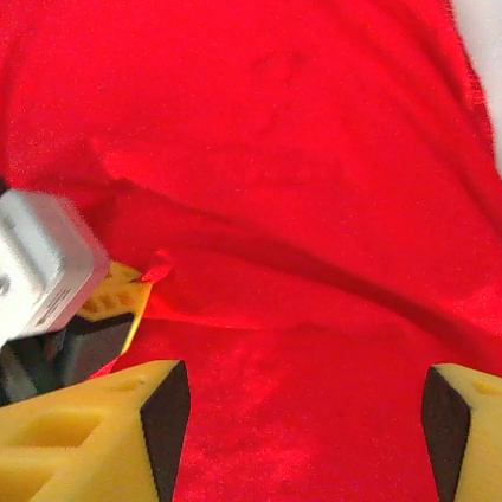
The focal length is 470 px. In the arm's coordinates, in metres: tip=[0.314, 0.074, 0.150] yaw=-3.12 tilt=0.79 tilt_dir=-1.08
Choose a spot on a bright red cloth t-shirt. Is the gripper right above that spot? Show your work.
Bright red cloth t-shirt: at (278, 110)
Going straight down, the gripper lands at: (425, 349)
Gap right in the image ≈ -0.077 m
Gap up in the image ≈ 0.133 m
Image right, in the arm's axes = (cos(yaw), sin(yaw)) = (cos(-3.12), sin(-3.12)) = (-1.000, -0.022)
Image up, in the arm's axes = (-sin(yaw), cos(yaw)) = (0.022, -1.000)
Move = gap right × image right + gap up × image up = -0.077 × (-1.000, -0.022) + 0.133 × (0.022, -1.000) = (0.080, -0.131) m
Goal = tip + move = (0.314, 0.074) + (0.080, -0.131) = (0.394, -0.057) m
Distance to move = √(0.080² + (-0.131)²) = 0.153 m
Lined up (within 0.02 m)? 0.153 ≥ 0.02, so no
